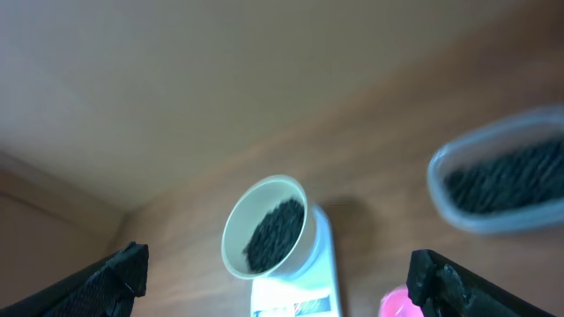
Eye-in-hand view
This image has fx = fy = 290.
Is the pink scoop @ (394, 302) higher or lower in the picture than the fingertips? Lower.
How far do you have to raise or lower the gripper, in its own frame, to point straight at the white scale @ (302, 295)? 295mm down.
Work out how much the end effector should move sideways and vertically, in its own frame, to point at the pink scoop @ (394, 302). 137mm to the right; 228mm down.
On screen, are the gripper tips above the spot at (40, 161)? No.
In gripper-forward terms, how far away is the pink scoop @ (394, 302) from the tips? 167mm.
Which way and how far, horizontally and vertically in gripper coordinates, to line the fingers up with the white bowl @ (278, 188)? 3mm to the left; 186mm down.
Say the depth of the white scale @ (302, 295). 428mm.
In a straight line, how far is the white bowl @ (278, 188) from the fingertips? 407mm.
